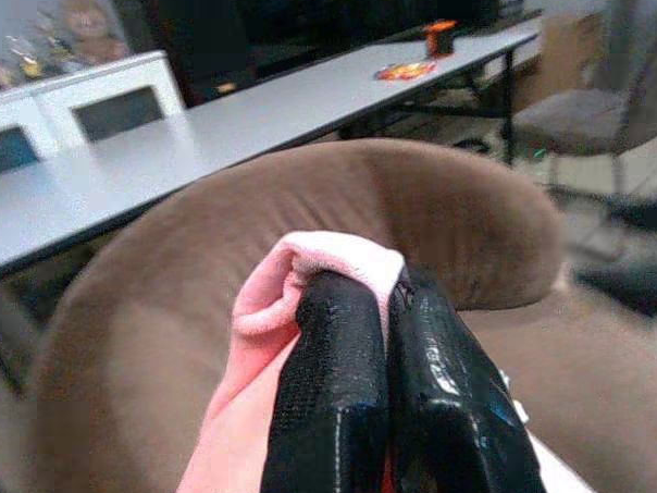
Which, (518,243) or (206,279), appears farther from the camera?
(518,243)

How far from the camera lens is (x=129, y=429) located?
0.41 meters

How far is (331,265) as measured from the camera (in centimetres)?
8.6

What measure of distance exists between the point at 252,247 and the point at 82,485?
0.35m

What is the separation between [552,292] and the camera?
0.84 meters

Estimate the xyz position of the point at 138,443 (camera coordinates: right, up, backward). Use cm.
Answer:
(-17.0, -17.7, -39.8)

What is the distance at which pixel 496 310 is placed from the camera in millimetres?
816

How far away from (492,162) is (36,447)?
765mm

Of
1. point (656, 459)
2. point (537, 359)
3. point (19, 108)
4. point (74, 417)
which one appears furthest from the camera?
point (19, 108)

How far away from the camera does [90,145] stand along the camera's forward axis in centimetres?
116.7

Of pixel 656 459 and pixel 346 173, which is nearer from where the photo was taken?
pixel 656 459

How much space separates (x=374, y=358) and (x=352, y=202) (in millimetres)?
695

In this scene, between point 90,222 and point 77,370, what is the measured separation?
30.3cm

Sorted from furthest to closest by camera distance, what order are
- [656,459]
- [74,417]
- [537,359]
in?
[537,359] > [656,459] > [74,417]

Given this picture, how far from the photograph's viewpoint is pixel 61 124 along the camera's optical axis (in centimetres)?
114.5

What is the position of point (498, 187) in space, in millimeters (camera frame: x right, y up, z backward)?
(296, 102, -763)

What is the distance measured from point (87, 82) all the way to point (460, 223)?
1019 mm

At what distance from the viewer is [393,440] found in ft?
0.21

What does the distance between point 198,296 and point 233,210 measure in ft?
0.49

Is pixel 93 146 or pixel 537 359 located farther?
pixel 93 146

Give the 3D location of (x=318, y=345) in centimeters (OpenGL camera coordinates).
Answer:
(-0.2, -1.5, -6.7)

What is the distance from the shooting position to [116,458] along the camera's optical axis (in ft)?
1.26

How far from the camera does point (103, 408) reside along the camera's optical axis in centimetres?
41.7
